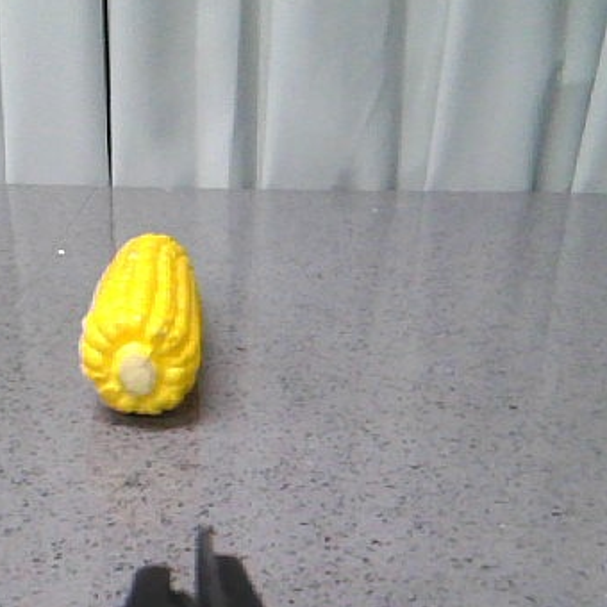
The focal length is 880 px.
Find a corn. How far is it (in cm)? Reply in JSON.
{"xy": [138, 347], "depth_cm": 33.4}
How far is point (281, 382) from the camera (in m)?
0.391
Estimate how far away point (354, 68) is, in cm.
70.9
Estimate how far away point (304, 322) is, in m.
0.462
